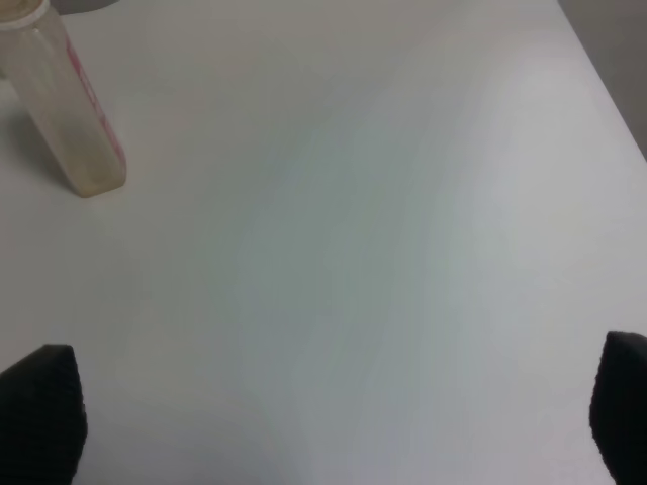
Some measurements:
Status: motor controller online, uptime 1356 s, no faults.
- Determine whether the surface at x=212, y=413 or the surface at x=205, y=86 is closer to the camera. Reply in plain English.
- Should be the surface at x=212, y=413.
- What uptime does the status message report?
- The reported uptime is 1356 s.
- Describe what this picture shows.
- A mostly empty pale table with a tall, whitish container with a pink edge at the upper left, and dark gripper fingers at the lower left and right edges.
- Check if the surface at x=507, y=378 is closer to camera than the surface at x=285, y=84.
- yes
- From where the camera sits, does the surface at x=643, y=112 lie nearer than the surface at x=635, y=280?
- no
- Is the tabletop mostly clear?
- Yes, it's mostly clear.
